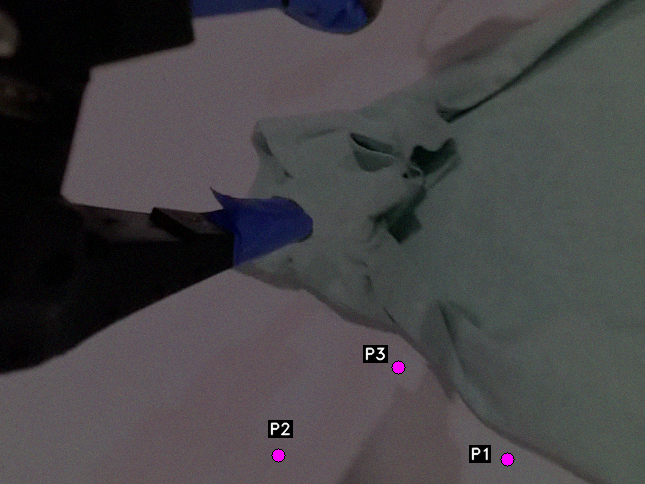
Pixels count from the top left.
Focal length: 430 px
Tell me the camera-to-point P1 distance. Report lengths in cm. 14.1 cm
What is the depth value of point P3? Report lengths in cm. 17.2 cm
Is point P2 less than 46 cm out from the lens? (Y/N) Y
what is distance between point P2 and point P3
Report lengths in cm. 7.2 cm
